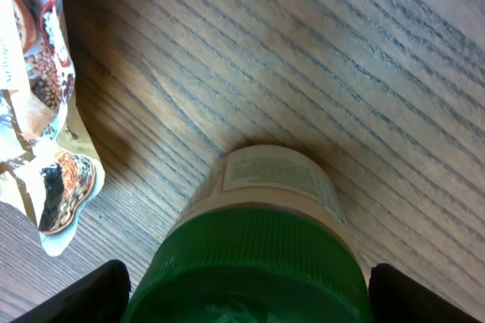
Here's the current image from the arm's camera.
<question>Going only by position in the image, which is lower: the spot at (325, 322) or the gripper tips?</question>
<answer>the spot at (325, 322)</answer>
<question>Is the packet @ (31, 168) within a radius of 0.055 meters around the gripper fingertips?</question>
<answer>no</answer>
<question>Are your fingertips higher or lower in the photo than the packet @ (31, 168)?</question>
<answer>lower</answer>
